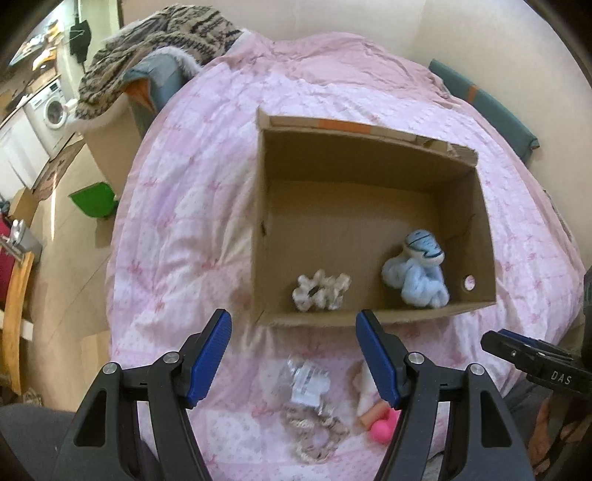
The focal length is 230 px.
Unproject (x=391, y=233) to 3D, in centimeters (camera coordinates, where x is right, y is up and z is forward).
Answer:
(13.8, 2.6, 30.0)

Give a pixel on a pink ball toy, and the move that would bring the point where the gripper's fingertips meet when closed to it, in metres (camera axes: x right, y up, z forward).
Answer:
(381, 431), offset (0.091, -0.152, 0.037)

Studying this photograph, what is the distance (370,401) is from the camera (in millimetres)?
202

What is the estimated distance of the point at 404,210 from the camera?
12.19 inches

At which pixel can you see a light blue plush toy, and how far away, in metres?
[416,275], 0.237 metres

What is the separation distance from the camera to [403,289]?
0.243 m

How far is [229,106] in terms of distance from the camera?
44.3 cm

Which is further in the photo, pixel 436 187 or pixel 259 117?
pixel 436 187

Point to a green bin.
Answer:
(94, 200)

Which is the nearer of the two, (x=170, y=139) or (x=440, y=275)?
(x=440, y=275)

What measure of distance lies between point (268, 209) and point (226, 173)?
0.124 m

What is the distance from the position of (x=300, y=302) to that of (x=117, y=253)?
0.269 metres

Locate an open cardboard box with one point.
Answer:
(259,229)

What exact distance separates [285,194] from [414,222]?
0.195 m

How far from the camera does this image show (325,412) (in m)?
0.193

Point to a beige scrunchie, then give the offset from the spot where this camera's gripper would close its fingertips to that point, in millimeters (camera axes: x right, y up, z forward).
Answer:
[314,431], offset (22, -154, 53)

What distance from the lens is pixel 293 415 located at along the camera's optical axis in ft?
0.639

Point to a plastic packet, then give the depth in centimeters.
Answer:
[308,379], 21.4 centimeters

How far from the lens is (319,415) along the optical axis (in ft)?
0.636

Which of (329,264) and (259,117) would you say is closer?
(259,117)

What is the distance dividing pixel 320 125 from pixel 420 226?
24.0 cm

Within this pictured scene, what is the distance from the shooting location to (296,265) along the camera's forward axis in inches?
11.15

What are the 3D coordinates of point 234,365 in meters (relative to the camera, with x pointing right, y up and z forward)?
(-0.065, -0.125, 0.223)
